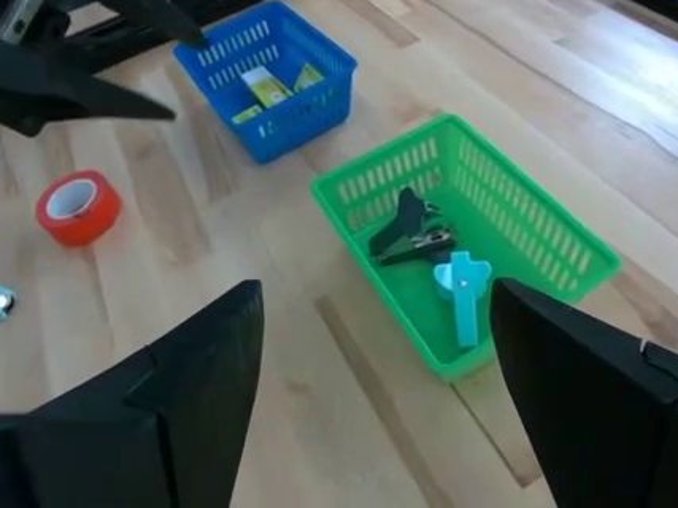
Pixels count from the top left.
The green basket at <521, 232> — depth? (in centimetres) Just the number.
32.5
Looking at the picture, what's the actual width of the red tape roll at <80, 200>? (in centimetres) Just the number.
5.9
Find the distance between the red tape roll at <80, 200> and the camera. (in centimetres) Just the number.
42.9
